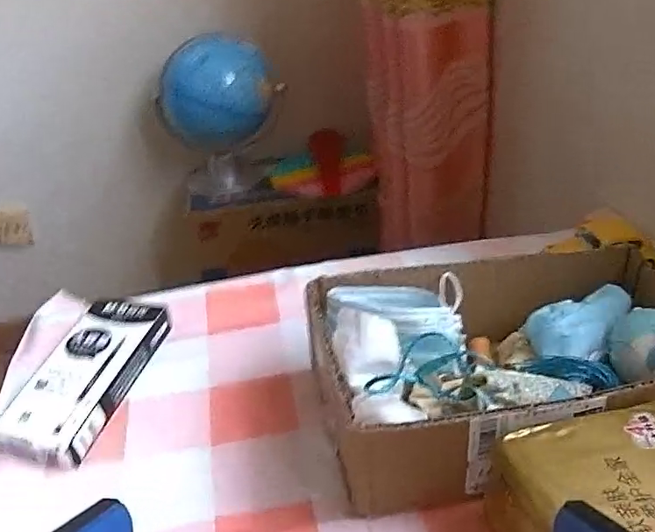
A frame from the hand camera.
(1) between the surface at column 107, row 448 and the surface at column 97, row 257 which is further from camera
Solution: surface at column 97, row 257
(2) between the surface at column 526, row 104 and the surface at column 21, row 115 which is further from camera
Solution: surface at column 21, row 115
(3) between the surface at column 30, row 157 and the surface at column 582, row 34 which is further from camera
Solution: surface at column 30, row 157
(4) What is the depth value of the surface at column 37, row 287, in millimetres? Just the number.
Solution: 1353
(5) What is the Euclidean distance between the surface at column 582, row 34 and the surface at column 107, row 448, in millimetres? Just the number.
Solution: 614
